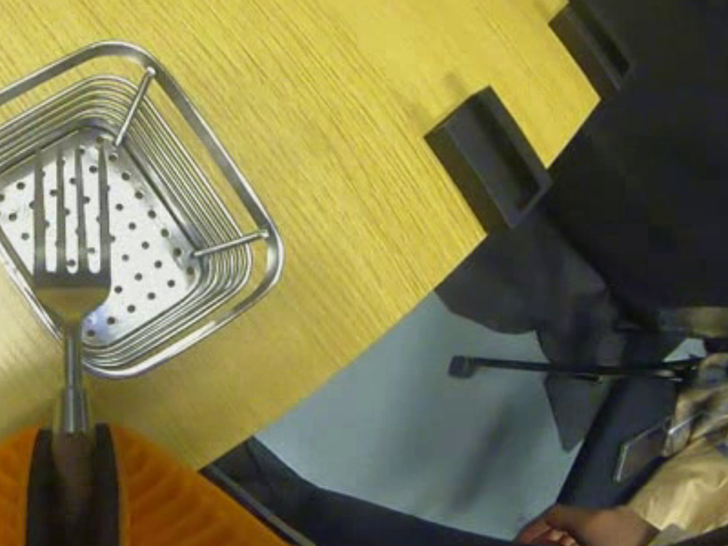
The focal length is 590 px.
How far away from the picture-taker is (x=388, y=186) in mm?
299

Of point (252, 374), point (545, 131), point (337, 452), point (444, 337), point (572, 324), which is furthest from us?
point (572, 324)

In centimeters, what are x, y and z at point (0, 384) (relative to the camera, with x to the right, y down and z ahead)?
(-14.0, 5.7, 20.1)

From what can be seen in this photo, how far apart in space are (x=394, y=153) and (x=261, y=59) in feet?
0.29

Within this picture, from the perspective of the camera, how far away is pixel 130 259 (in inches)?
8.93

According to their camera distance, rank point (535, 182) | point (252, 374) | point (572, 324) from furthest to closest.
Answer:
point (572, 324)
point (535, 182)
point (252, 374)

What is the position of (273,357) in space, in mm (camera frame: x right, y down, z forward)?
(-39, 43, 261)

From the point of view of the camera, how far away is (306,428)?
122.0cm

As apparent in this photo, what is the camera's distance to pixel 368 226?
291 millimetres

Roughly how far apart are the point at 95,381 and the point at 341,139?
0.572 feet

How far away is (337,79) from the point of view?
292 mm

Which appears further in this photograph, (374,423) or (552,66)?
(374,423)

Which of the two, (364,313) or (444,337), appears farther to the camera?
(444,337)

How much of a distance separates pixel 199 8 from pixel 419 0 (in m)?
0.15

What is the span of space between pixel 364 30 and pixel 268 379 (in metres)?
0.22

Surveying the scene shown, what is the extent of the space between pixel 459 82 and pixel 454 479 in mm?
1305

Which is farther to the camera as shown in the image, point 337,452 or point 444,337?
point 444,337

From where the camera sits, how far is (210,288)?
0.25 meters

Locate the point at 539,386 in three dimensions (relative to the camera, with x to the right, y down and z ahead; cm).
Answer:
(52.6, 36.0, 156.1)

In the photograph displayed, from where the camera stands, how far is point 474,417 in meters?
1.44

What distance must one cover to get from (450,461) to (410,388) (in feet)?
0.88

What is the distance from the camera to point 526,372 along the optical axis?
1.54 metres

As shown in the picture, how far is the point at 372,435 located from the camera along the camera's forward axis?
129.6 cm
